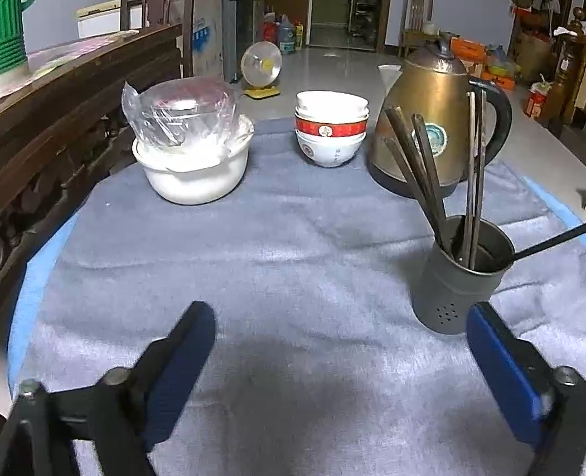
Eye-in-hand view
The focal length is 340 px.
From the camera's point of view, is the surface at column 585, row 76 or the surface at column 500, row 0 farther away?
A: the surface at column 500, row 0 B: the surface at column 585, row 76
Answer:
A
From the camera's point of view, is the surface at column 315, row 374 or the surface at column 309, row 301 farther away?
A: the surface at column 315, row 374 B: the surface at column 309, row 301
Answer:
B
From the camera's point of view, is the surface at column 449, row 49 or the surface at column 523, row 387 farther away?
A: the surface at column 523, row 387 B: the surface at column 449, row 49
Answer:
B
Say how far the surface at column 523, row 387 is from the surface at column 500, row 0.
A: 523.4 centimeters B: 261.2 centimeters
Answer:
A
How far are the surface at column 397, row 209 and the surface at column 309, row 301 from each other?
A: 10.9 centimeters B: 20.9 centimeters C: 40.4 centimeters D: 77.9 centimeters
Answer:
B
please estimate depth for the surface at column 397, row 209
A: 257.3 centimeters B: 147.0 centimeters C: 84.0 centimeters D: 48.0 centimeters
Answer:
D
How long would a straight line from the surface at column 315, row 374 to the surface at column 585, row 76 be?
A: 491.9 centimeters B: 332.1 centimeters
Answer:
B
